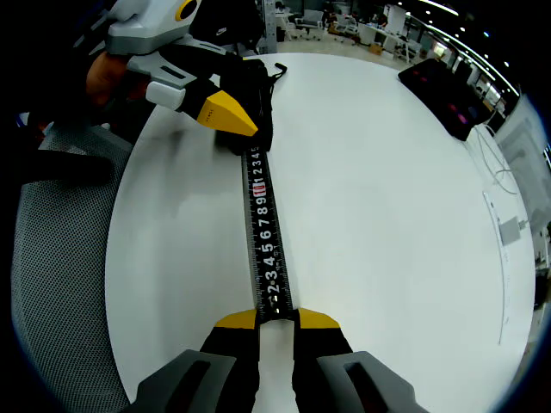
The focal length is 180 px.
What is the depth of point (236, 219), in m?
0.155
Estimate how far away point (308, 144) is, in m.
0.180
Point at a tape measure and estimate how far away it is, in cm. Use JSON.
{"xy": [267, 255], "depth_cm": 12.2}
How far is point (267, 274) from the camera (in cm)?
11.7
